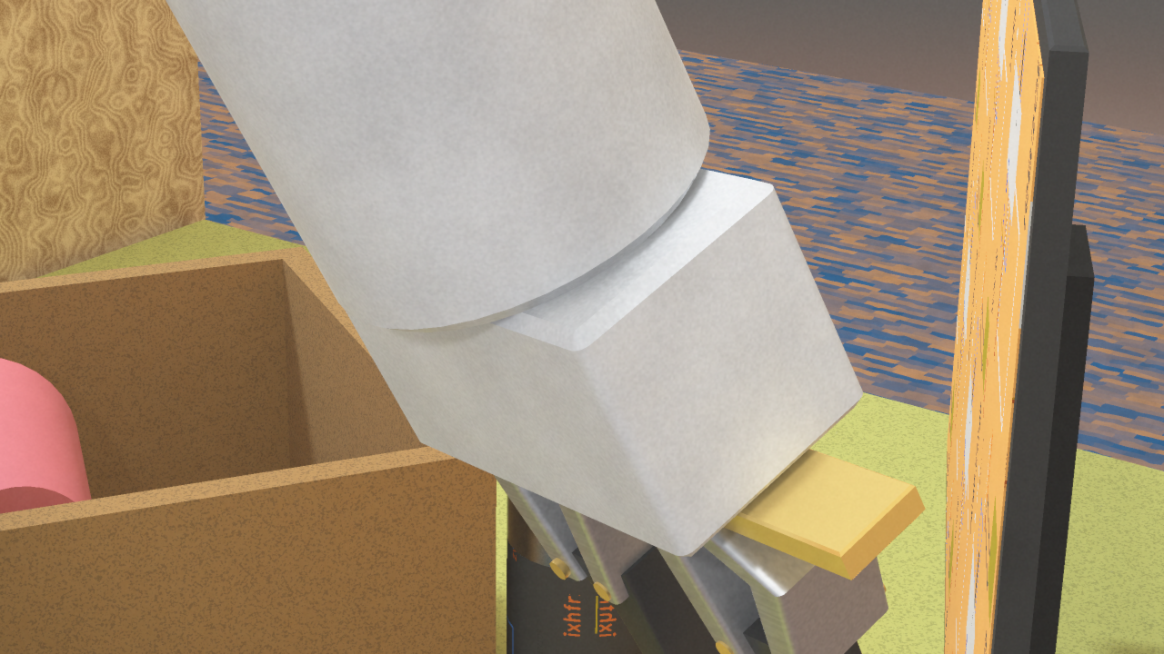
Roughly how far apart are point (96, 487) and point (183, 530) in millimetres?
263

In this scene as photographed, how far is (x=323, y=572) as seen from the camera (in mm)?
826

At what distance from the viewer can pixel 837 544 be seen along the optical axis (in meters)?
0.348

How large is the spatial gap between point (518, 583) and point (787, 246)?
0.526 metres

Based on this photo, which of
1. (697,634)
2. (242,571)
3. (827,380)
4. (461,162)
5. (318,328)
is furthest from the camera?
(318,328)

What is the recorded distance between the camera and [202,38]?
336 millimetres

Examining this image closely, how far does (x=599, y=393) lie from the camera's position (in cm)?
34.2

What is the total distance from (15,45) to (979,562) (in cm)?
103.5

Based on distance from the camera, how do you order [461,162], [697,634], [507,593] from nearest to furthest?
[461,162] → [697,634] → [507,593]

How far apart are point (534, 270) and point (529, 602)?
0.534 metres

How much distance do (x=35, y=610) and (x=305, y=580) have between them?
0.328 feet

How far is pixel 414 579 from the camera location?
84.3cm

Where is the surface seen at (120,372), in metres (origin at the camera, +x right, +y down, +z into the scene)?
(-0.217, 0.022, 1.031)

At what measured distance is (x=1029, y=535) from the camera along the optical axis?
487 mm

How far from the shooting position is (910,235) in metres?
4.441

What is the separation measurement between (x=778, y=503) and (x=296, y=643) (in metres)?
0.498

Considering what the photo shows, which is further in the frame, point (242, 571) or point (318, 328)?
point (318, 328)

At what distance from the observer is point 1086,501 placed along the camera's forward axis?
1.201 metres

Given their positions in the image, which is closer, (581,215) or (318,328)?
(581,215)

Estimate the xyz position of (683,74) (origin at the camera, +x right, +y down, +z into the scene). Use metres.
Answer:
(0.017, -0.042, 0.362)

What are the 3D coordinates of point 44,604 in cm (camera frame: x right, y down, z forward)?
(-19.3, 10.0, 78.5)

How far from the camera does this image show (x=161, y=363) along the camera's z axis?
103.7cm

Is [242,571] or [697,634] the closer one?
[697,634]
